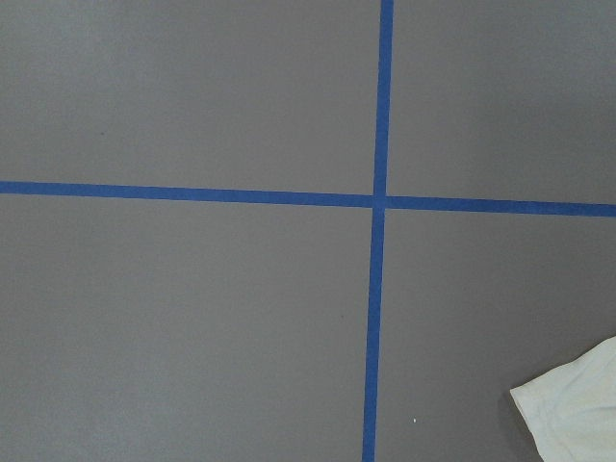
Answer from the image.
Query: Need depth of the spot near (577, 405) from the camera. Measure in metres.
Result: 0.344
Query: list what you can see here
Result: grey surface, crossing blue lines, white cloth
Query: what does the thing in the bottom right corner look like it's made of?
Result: it looks like it's made of fabric.
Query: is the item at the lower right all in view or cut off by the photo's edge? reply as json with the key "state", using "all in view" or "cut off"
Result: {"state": "cut off"}
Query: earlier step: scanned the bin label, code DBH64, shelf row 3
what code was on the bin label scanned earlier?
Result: DBH64
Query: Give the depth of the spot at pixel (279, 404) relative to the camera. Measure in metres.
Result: 0.358
